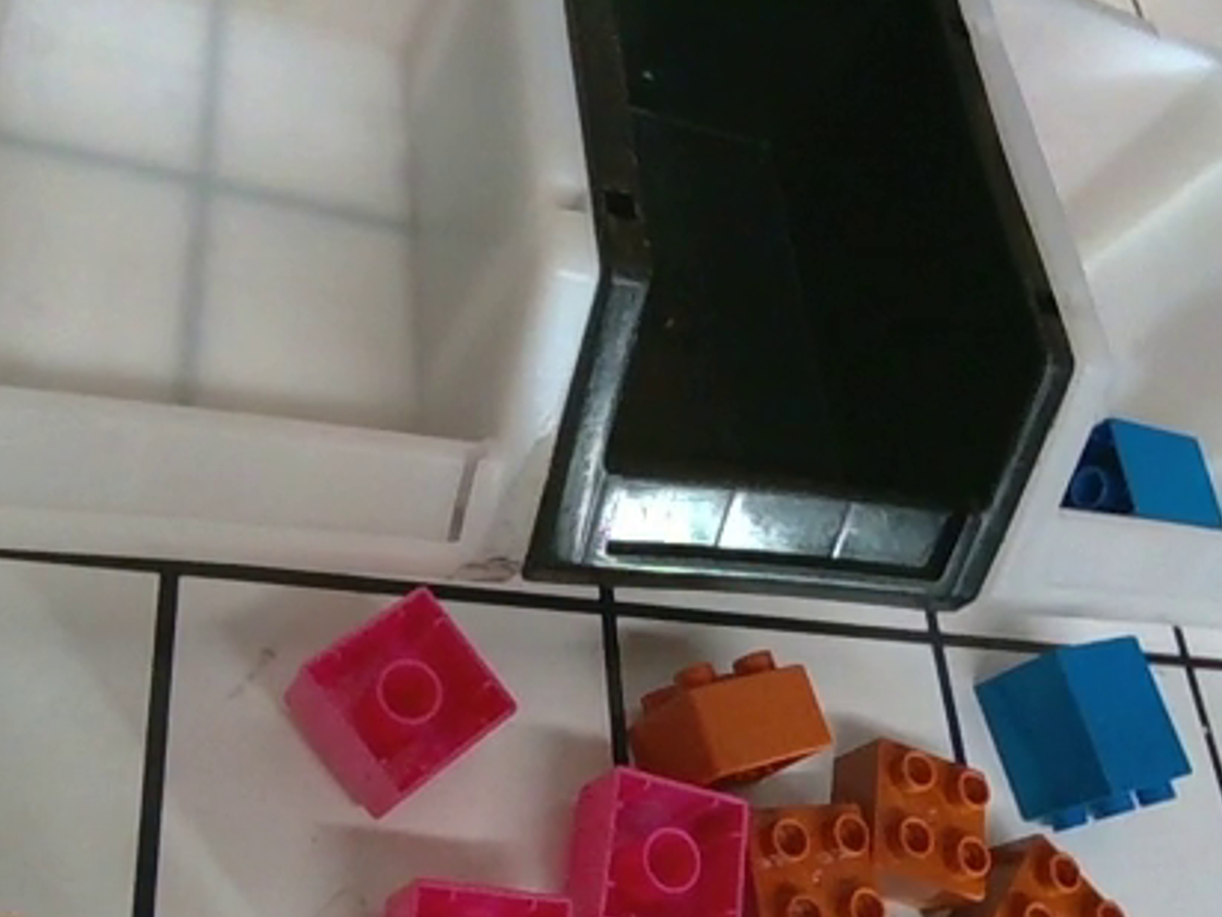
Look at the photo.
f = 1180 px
If the camera were centred on the blue brick at (1087, 743) and should pan to centre the orange brick at (713, 728), which pan direction would be an error, right or left?
right
To slip past the pink brick at (401, 692) without contact, should the gripper travel along the left or right part of the frame?
right
Which image direction, right or left, takes a centred tool away from the pink brick at (401, 692)?
right
Someone sees this photo directly on a screen. Which half, right or left, should they look at to find the blue brick at (1087, 743)?
right
